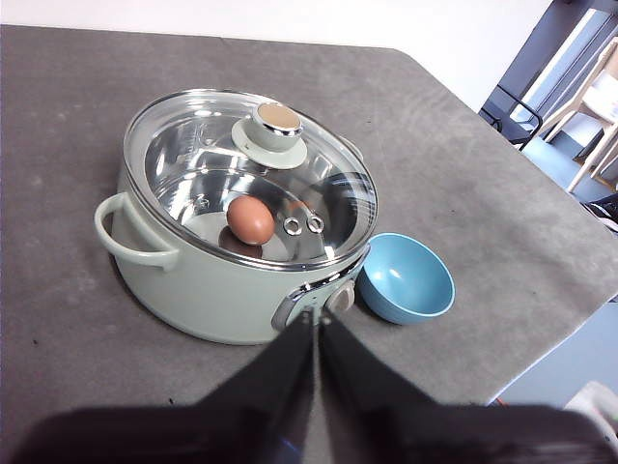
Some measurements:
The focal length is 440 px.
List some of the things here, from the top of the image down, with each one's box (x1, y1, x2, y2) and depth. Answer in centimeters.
glass pot lid: [124, 90, 378, 270], 45.5 cm
brown egg: [227, 195, 274, 246], 43.7 cm
blue bowl: [357, 233, 455, 325], 55.4 cm

